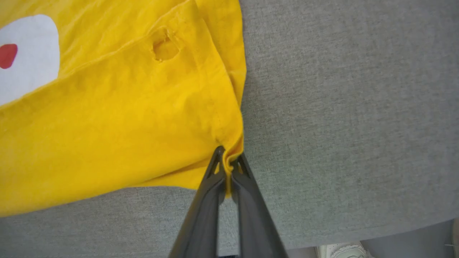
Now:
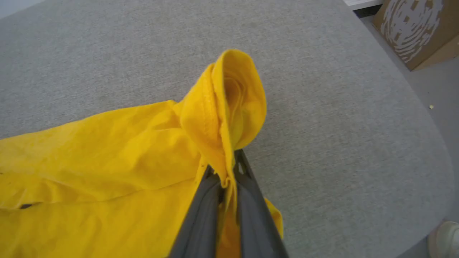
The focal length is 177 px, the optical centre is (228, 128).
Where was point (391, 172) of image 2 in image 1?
out of view
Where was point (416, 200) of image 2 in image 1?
out of view
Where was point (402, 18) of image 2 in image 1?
out of view
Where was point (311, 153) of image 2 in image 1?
[423, 72]
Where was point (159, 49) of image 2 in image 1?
out of view
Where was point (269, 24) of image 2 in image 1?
out of view
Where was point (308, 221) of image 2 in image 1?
[407, 151]
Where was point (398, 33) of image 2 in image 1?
out of view
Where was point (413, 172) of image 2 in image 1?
out of view
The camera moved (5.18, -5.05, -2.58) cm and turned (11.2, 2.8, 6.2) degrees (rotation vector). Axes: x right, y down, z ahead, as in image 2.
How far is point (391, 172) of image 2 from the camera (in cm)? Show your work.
Same point in image 1: out of view, so can't triangulate
Estimated depth: about 14.7 cm
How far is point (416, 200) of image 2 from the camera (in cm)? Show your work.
Same point in image 1: out of view, so can't triangulate
Estimated depth: about 13.8 cm
